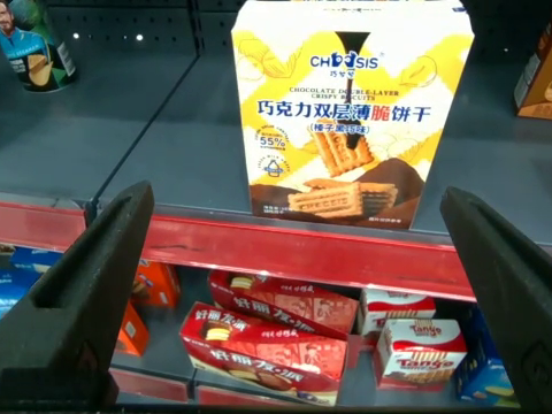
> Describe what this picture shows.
Two dark gripper fingers point toward store shelves with red edges, holding a yellow and white biscuit box on top and red and white snack boxes below.
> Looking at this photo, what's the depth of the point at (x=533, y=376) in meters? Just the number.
0.079
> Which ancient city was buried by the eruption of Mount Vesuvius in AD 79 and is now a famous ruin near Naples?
Pompeii was buried by that eruption.
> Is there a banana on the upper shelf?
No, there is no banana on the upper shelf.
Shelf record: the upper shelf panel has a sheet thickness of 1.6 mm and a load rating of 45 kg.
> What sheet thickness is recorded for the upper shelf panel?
The recorded sheet thickness is 1.6 mm.
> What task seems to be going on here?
The gripper seems to be reaching to pick up or place a snack box on a store shelf.
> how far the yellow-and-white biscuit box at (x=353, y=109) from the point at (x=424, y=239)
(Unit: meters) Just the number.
0.112
